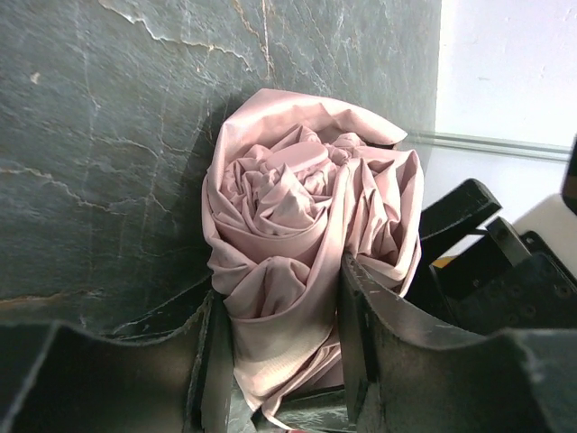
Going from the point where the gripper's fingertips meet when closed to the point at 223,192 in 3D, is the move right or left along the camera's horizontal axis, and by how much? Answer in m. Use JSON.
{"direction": "left", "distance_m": 0.022}

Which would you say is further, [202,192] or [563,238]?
[563,238]

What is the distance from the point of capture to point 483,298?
16.4cm

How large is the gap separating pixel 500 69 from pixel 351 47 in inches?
22.15

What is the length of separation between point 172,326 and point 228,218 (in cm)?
4.4

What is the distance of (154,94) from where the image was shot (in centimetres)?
10.3

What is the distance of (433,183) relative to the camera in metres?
0.883

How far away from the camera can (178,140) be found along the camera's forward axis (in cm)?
11.5

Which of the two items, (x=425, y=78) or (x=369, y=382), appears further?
(x=425, y=78)

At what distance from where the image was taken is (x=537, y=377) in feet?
0.111

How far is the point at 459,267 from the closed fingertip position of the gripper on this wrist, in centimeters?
10.1

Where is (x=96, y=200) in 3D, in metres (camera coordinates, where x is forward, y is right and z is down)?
(0.093, -0.052, -0.004)

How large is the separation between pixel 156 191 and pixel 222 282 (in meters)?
0.035

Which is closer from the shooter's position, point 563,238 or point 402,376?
point 402,376

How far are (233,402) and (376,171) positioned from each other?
144mm

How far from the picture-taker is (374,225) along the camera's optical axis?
4.94 inches

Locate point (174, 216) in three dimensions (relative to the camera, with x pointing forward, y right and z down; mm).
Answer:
(121, -41, 0)

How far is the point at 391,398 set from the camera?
0.070 metres

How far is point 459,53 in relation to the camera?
25.33 inches

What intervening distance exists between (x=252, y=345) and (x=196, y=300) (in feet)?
0.110

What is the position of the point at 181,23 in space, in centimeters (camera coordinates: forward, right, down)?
(10.6, -3.4, -5.9)

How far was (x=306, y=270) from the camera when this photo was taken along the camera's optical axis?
0.116m

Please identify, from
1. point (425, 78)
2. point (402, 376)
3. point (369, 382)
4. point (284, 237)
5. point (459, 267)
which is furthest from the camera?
point (425, 78)

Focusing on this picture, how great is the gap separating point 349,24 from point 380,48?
0.081 metres

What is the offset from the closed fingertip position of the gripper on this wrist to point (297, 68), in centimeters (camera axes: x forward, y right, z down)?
(2.5, 0.4, -9.4)

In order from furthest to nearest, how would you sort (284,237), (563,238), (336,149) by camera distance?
(563,238), (336,149), (284,237)

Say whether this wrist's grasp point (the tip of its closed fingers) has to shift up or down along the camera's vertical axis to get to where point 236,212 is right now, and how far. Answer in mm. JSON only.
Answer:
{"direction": "up", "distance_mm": 21}
